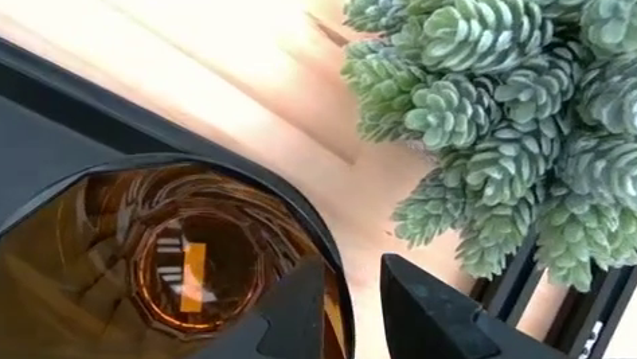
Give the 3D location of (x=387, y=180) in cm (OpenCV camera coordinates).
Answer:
(3.8, 0.1, 24.2)

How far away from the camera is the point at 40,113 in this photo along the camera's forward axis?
20.7 cm

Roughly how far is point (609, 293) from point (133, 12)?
0.989ft

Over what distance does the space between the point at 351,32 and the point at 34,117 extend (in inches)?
6.48

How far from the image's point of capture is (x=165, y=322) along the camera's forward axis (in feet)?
0.65

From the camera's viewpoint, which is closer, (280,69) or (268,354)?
(268,354)

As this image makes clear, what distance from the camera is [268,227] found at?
0.20 metres

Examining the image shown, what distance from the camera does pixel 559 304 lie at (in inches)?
9.62

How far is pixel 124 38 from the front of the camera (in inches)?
8.57

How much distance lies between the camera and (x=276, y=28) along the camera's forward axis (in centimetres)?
23.2

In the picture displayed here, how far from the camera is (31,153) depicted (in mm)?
204

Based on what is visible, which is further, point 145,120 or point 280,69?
point 280,69

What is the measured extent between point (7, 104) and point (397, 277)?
20.6 centimetres

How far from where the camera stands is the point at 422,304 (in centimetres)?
7.6

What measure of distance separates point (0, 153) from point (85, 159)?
0.121 ft

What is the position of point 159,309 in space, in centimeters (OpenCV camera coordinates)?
(-7.3, 6.0, 19.8)

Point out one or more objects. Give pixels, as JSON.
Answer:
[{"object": "small green plant", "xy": [534, 85]}]

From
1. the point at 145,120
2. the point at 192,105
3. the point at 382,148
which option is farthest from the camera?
the point at 382,148
